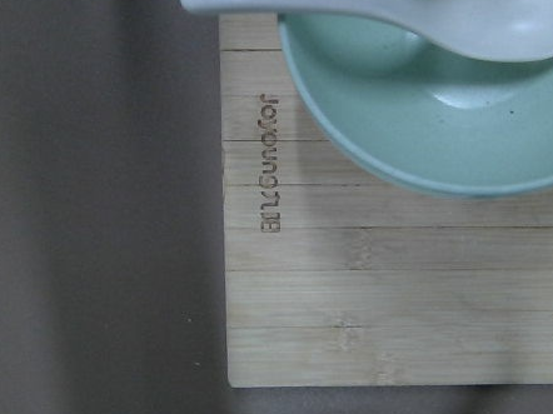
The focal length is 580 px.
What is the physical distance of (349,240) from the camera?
29.8 centimetres

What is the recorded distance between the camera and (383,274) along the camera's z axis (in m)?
0.30

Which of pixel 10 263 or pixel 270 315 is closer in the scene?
pixel 270 315

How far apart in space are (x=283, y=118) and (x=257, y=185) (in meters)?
0.04

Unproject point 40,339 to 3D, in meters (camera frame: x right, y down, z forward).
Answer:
(-0.130, 0.074, 0.331)

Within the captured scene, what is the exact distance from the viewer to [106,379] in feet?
1.09

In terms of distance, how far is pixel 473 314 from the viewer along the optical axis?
0.30 meters

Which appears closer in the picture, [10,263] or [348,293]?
[348,293]

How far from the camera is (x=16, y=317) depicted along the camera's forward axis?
33.0 centimetres

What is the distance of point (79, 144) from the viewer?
1.037 ft

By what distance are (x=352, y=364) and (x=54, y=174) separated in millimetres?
189

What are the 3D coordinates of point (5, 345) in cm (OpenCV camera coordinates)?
(-15.0, 7.7, 33.2)

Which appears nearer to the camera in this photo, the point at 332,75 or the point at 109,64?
the point at 332,75

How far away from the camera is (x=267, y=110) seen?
29.2cm

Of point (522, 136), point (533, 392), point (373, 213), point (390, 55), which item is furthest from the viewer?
point (533, 392)

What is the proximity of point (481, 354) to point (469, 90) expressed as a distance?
0.15 meters

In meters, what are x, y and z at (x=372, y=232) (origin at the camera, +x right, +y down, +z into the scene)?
(0.050, 0.013, 0.297)

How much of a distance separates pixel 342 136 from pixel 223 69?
12.4 cm

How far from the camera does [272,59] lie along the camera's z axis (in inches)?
11.38

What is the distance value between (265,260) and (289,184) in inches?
1.64

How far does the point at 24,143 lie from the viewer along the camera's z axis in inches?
12.51

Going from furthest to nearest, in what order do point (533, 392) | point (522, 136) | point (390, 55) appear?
1. point (533, 392)
2. point (390, 55)
3. point (522, 136)

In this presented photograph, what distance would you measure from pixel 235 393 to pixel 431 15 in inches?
8.91
